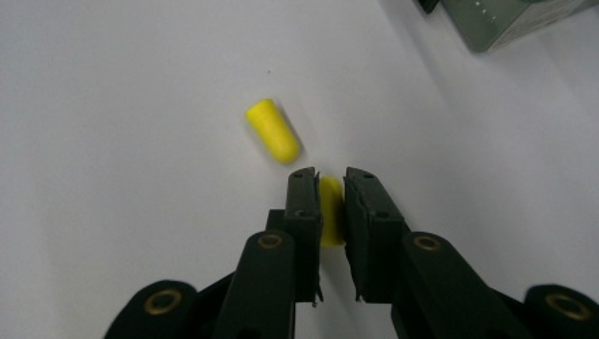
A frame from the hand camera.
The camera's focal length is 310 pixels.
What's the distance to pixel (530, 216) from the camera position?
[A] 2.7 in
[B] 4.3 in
B
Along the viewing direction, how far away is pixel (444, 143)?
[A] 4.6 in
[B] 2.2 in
A
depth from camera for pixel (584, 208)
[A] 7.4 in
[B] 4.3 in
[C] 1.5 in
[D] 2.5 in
B
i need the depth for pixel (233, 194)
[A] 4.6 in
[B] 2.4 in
A
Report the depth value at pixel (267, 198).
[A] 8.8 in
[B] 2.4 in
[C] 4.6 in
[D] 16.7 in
C
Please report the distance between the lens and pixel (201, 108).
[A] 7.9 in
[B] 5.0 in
B
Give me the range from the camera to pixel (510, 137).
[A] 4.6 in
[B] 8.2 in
A
